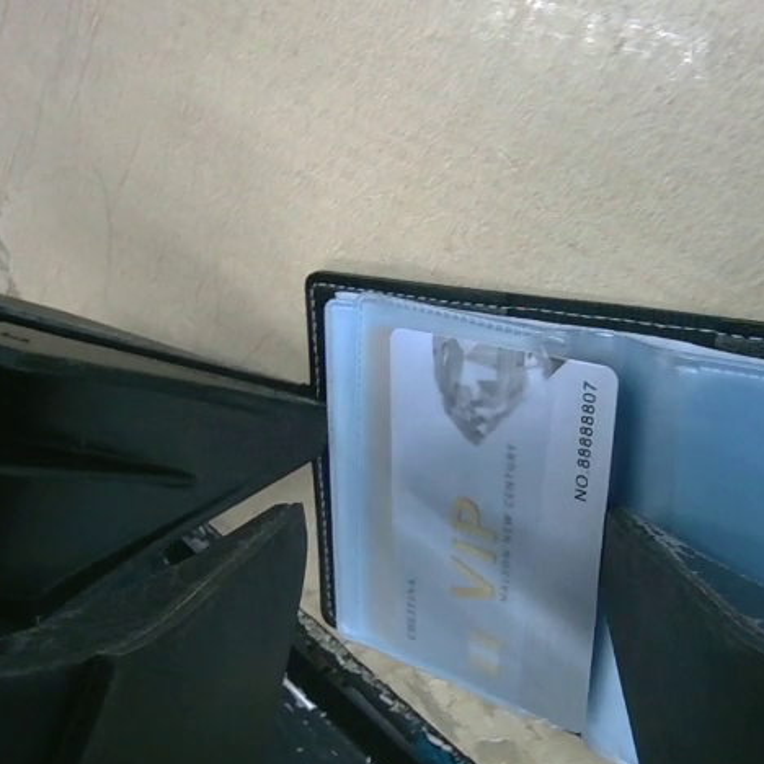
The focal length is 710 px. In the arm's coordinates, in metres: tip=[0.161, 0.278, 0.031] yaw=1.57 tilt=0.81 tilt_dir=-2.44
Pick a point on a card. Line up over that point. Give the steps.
Card: pixel (493, 508)
Where the gripper would land: (480, 508)
Offset right in the image ≈ 0.003 m
Offset up in the image ≈ 0.001 m
Image right, in the arm's axes = (cos(yaw), sin(yaw)) = (cos(1.57), sin(1.57)) = (0.001, 1.000)
Image up, in the arm's axes = (-sin(yaw), cos(yaw)) = (-1.000, 0.001)
Move = offset right × image right + offset up × image up = 0.003 × (0.001, 1.000) + 0.001 × (-1.000, 0.001) = (-0.001, 0.003) m
New position = tip + move = (0.161, 0.278) + (-0.001, 0.003) = (0.160, 0.281) m
Length of the move = √((-0.001)² + 0.003²) = 0.003 m
Already lined up (within 0.02 m)? 0.003 < 0.02, so yes
